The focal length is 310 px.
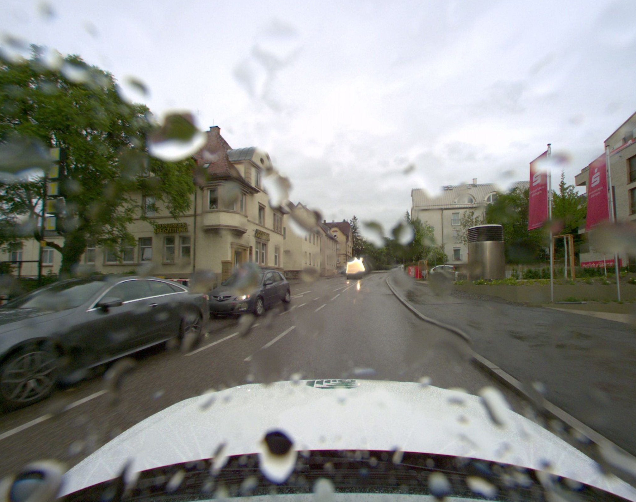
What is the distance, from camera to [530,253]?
4693 centimetres

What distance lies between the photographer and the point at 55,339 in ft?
12.4

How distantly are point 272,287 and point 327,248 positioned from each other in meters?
43.9

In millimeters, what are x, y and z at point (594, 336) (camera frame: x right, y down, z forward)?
(5581, 1708, 5966)

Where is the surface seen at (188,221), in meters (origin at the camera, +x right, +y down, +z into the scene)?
(-9.70, -2.17, 23.33)

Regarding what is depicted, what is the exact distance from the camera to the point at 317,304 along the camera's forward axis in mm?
12103

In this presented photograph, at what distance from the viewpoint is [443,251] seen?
154 ft

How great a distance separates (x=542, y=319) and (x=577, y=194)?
9792 millimetres

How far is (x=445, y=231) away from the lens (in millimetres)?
48486

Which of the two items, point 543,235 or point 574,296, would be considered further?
point 543,235

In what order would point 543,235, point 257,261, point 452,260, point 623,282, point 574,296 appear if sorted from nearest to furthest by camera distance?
point 574,296, point 623,282, point 257,261, point 543,235, point 452,260

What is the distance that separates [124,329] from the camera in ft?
15.3

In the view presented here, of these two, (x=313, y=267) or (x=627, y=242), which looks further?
(x=313, y=267)

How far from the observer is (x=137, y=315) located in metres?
5.02

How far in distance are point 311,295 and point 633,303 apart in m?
12.8

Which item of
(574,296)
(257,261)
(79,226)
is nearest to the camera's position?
(574,296)

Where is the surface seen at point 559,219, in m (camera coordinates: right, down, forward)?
(11.34, -1.44, 14.12)

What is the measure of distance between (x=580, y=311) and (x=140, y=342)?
39.4 ft

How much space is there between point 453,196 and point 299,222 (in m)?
27.1

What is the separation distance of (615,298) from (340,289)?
42.7 feet

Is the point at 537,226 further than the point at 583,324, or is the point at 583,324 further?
the point at 537,226

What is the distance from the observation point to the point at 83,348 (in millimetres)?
4124

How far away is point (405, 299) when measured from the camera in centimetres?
1261
